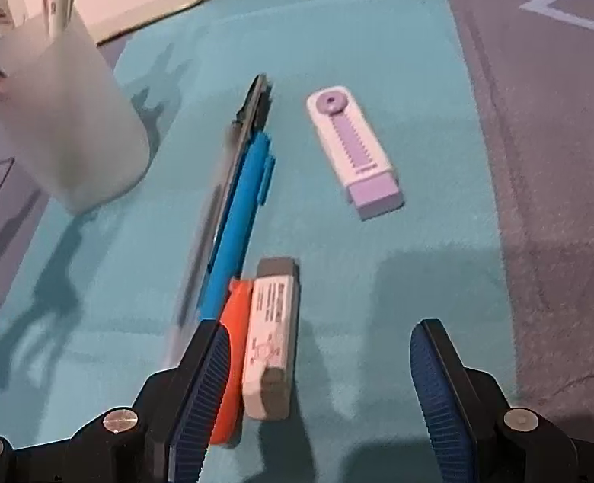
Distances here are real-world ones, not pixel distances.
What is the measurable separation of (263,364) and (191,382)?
75mm

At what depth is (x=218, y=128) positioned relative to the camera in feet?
0.85

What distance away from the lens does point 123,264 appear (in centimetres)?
22.1

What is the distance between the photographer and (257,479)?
0.497 feet

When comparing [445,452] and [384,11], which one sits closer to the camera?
[445,452]

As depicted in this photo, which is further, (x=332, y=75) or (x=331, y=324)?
(x=332, y=75)

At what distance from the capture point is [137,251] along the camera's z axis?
22.4 centimetres

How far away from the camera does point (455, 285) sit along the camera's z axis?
0.17m

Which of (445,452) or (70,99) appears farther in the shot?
(70,99)

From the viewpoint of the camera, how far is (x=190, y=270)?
20.6cm

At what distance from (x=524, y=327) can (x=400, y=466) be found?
0.218 ft

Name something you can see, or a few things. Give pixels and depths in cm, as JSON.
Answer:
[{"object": "white eraser", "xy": [271, 337], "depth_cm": 17.0}, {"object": "black pen", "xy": [243, 139], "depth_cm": 23.7}, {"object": "table", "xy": [593, 161], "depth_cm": 18.4}, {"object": "blue pen", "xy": [243, 215], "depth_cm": 21.0}, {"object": "frosted cup", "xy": [71, 123], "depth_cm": 20.6}, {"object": "purple-white corrector", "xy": [355, 154], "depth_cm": 20.4}]

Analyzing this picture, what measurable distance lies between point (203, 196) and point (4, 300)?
0.437ft

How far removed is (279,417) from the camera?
159mm

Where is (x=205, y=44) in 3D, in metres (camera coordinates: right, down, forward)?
(-0.068, -0.141, 0.314)

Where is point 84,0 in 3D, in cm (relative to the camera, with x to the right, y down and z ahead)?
(-18.9, -20.6, 34.1)

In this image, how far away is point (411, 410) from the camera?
0.15m

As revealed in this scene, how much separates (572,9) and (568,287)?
20.7 centimetres
